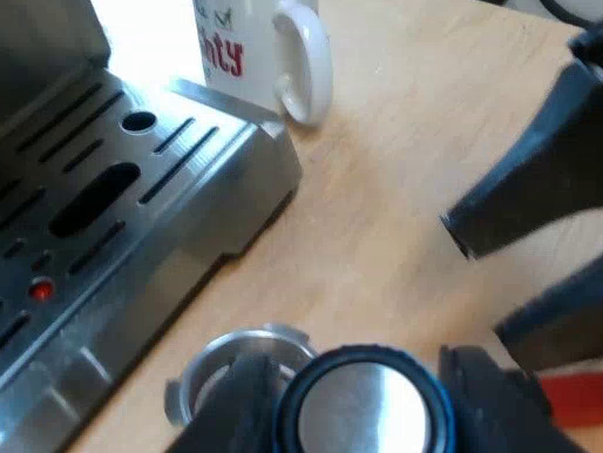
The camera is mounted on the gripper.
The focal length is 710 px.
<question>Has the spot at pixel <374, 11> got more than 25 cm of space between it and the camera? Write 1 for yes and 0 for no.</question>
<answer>1</answer>
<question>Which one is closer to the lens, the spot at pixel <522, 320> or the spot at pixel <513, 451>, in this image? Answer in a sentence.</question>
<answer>Pretty sure it's the spot at pixel <513, 451>.</answer>
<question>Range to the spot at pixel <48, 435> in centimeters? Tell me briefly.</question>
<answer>Maybe 29.4 cm.</answer>
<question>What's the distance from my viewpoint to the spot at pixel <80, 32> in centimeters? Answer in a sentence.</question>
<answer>I'd say 42.1 cm.</answer>
